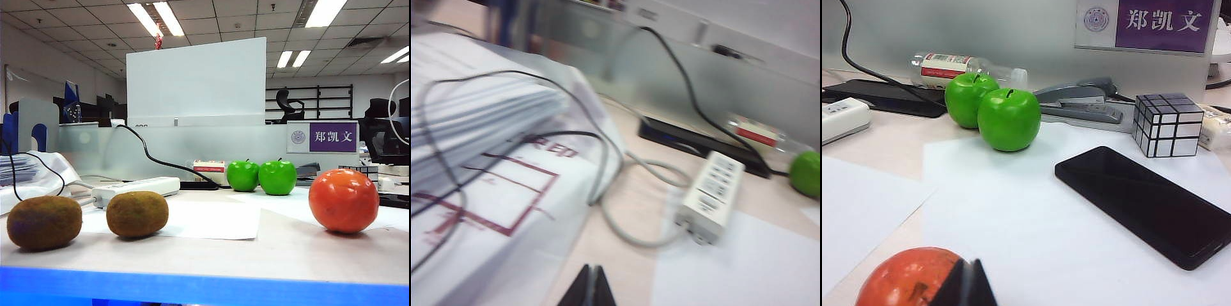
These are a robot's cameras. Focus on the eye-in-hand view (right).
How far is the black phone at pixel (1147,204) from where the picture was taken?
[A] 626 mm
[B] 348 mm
B
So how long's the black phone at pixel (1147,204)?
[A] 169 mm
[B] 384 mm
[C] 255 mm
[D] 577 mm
A
